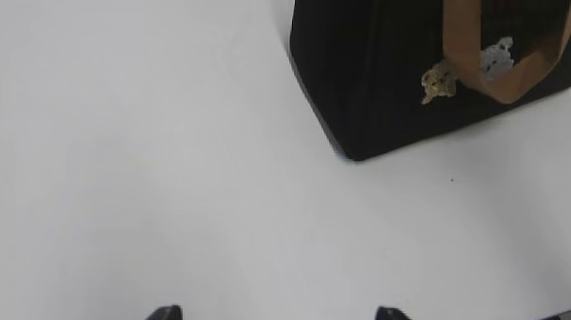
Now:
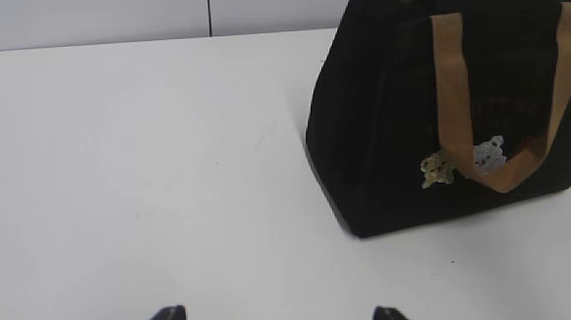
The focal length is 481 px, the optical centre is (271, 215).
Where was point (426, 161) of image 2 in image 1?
[427, 74]
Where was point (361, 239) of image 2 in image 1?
[356, 162]
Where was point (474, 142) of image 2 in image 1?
[481, 48]
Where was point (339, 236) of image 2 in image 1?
[332, 158]
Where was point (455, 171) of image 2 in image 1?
[458, 81]
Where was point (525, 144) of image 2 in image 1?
[536, 46]
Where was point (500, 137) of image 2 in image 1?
[509, 39]
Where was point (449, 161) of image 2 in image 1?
[452, 71]
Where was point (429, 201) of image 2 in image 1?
[429, 116]
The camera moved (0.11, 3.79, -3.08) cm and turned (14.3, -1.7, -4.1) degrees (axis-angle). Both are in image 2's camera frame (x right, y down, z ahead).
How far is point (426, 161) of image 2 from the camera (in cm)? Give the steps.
Same point in image 1: (427, 74)
Lens distortion: small
Without the rotation = (427, 74) rotated by (-14.3, 1.7, 4.1) degrees = (442, 209)
Parallax in y = 209 − 161 = 48 px
Pixels from centre = 209 − 215 = -6 px
Depth = (focal length × move down − pixels from centre × move ahead) / parallax = (481 × 3.79 − (-6) × (-3.08)) / 48 = (1822.99 − 18.48) / 48 = 1804.51 / 48 = 37.6 cm
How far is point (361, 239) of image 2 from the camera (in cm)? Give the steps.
Same point in image 1: (356, 162)
Lens distortion: small
Without the rotation = (356, 162) rotated by (-14.3, 1.7, 4.1) degrees = (371, 289)
Parallax in y = 289 − 239 = 50 px
Pixels from centre = 289 − 215 = 74 px
Depth = (focal length × move down − pixels from centre × move ahead) / parallax = (481 × 3.79 − 74 × (-3.08)) / 50 = (1822.99 − (-227.92)) / 50 = 2050.91 / 50 = 41.0 cm
